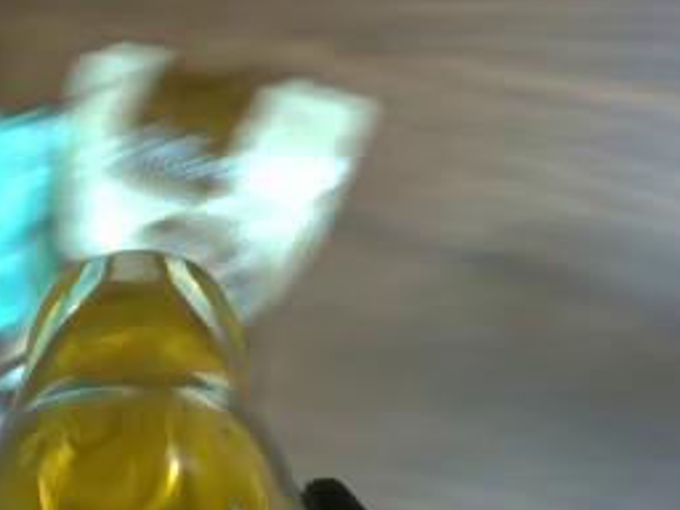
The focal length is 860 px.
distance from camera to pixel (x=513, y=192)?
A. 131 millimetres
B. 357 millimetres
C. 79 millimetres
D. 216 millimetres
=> B.
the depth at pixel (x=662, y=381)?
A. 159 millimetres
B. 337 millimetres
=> B.
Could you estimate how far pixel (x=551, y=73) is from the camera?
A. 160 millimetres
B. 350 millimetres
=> B.
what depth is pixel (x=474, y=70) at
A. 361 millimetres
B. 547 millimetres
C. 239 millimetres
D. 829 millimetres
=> A.
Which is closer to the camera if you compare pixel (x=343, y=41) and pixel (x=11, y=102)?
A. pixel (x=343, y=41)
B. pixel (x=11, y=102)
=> A.
